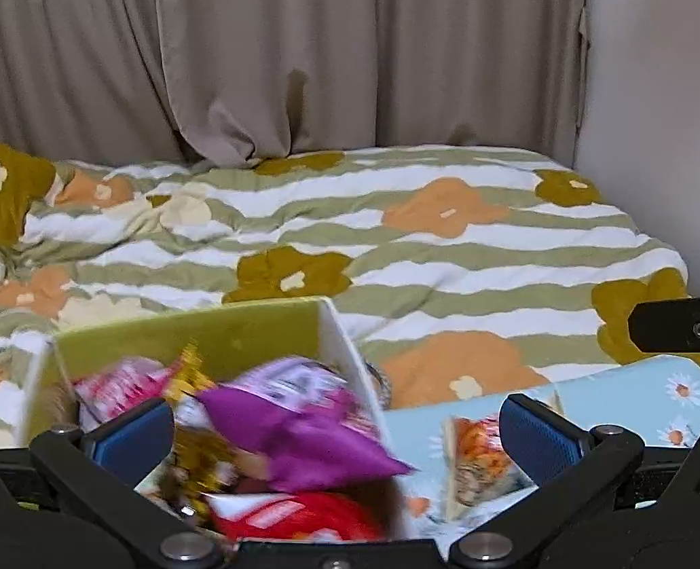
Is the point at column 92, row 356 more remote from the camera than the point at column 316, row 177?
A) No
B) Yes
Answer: A
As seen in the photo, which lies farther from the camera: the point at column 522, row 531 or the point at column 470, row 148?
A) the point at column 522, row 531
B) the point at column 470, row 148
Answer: B
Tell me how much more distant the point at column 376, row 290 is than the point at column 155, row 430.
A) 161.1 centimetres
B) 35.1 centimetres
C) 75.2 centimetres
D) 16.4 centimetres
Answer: C
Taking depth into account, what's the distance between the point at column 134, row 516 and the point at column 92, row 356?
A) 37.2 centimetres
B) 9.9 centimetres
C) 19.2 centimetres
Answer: A
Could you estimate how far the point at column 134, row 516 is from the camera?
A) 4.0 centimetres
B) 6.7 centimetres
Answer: B
